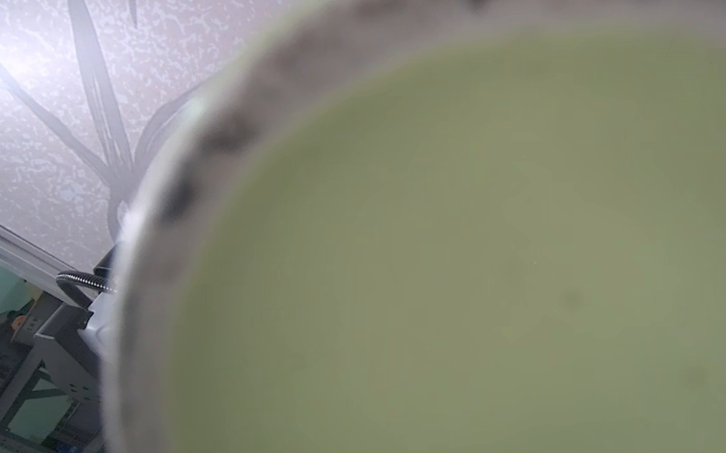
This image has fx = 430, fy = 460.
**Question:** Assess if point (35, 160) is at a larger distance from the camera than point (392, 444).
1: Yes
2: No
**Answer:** 1

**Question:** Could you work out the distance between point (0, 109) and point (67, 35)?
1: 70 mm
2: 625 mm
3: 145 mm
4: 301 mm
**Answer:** 3

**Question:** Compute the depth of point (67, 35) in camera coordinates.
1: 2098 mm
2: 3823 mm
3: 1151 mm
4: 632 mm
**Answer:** 4

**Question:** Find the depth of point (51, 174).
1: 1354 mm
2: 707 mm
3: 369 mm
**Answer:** 2

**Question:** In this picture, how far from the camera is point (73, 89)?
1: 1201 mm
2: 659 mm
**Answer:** 2

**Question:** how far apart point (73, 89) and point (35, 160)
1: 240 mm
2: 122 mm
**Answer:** 2

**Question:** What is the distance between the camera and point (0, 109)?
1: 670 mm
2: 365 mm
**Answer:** 1

